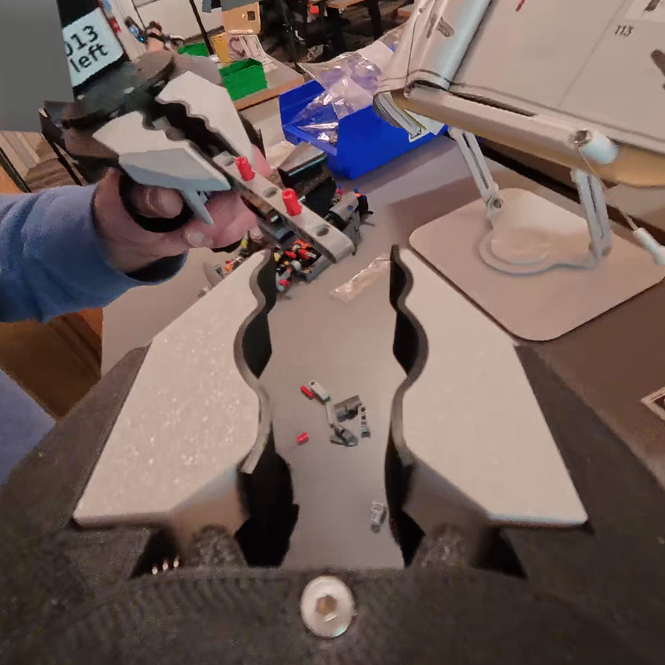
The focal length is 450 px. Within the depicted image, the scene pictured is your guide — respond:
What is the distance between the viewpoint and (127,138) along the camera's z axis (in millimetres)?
212

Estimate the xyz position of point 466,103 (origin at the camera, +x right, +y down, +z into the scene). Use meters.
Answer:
(0.111, -0.191, 0.356)

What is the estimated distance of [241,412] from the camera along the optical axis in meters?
0.08

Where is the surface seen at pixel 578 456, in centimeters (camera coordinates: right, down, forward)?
(3.9, 1.9, 7.3)

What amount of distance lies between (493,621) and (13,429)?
36.0 centimetres

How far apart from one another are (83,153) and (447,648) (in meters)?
0.25

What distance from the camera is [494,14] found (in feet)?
1.14

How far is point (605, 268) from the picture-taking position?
1.427 feet

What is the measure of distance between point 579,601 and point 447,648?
19 mm

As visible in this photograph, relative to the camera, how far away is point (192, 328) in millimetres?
97

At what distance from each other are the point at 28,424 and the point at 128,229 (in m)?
0.17

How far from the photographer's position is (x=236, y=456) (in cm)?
7.2

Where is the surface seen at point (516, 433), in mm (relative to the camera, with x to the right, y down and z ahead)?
(30, 16, 76)

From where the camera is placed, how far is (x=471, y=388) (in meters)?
0.08

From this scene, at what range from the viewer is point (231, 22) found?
218.4 centimetres

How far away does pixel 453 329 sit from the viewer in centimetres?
9.8
